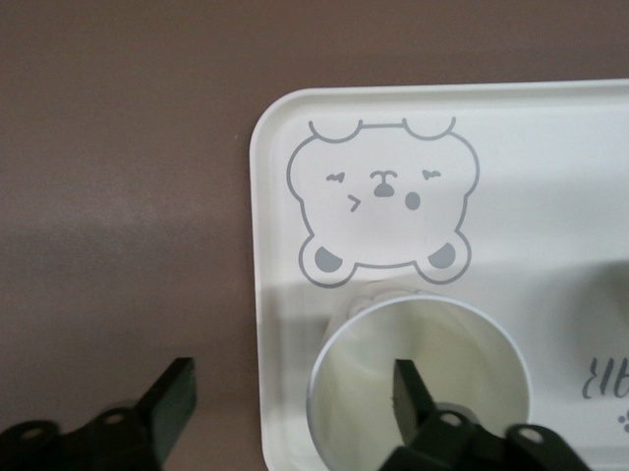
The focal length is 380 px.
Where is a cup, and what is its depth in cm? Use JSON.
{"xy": [468, 360], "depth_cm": 16.9}
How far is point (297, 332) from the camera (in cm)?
21.1
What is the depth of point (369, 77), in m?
0.206
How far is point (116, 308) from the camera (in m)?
0.215
